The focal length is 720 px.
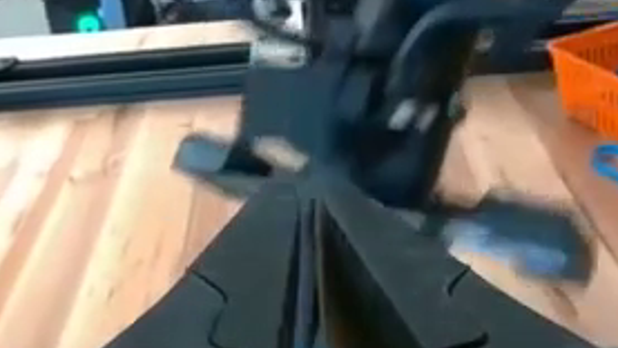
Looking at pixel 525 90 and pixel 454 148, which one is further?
pixel 525 90

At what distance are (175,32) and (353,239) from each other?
0.717 metres

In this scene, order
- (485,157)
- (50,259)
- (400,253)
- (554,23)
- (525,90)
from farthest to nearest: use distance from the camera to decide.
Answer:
1. (554,23)
2. (525,90)
3. (485,157)
4. (50,259)
5. (400,253)

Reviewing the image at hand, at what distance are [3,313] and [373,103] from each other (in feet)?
0.921

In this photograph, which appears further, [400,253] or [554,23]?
[554,23]

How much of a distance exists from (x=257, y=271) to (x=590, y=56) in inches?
21.62

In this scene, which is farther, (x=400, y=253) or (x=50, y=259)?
(x=50, y=259)

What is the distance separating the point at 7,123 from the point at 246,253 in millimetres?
607

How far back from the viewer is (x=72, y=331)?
409 millimetres

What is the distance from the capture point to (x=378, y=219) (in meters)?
0.091

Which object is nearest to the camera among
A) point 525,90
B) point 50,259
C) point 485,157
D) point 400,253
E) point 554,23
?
point 400,253

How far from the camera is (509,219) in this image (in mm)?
274

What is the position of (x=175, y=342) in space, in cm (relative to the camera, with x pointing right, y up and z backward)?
(-1.1, -1.4, -6.1)

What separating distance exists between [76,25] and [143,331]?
2180 mm

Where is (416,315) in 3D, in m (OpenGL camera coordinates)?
(0.009, -0.013, -0.068)

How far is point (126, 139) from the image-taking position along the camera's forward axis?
587mm

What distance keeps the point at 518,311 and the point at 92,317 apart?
0.383 meters

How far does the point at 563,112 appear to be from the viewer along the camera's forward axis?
1.876 ft

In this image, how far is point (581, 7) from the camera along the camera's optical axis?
707 mm

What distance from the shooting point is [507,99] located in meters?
0.595

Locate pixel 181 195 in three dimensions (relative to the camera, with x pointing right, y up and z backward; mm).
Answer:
(-91, -15, -514)

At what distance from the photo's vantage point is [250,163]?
0.328m

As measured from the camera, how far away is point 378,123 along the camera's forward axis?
0.875 feet
